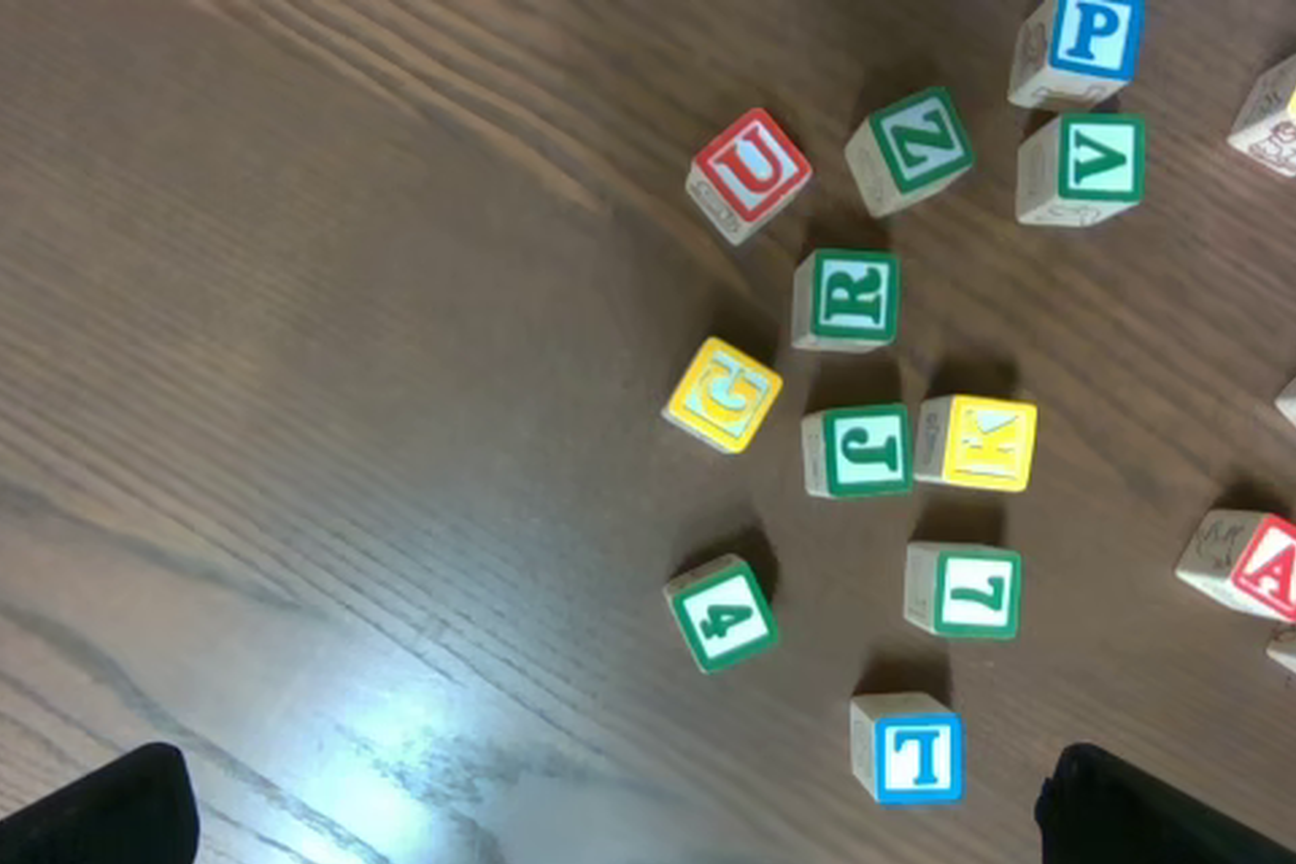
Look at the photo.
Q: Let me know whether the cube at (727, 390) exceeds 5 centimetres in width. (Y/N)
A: N
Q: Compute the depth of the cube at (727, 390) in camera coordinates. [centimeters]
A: 30.0 centimetres
